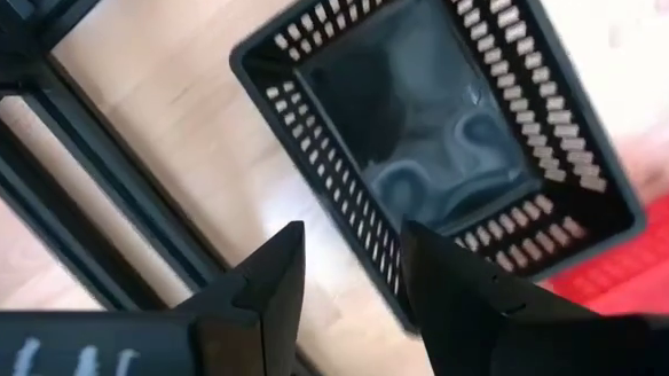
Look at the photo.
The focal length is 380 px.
Operator: Relative to the hand, does the black basket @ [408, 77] fall on the left or right? Answer in JSON.
Robot: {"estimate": "right"}
Operator: depth from camera for the black basket
(Unit: centimetres) Answer in JSON.
Robot: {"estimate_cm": 19.6}
Operator: vertical distance from gripper axis to the black basket (end-effector frame) in centimetres? Answer in JSON. Use signs: + is down.
Robot: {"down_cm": -3.3}
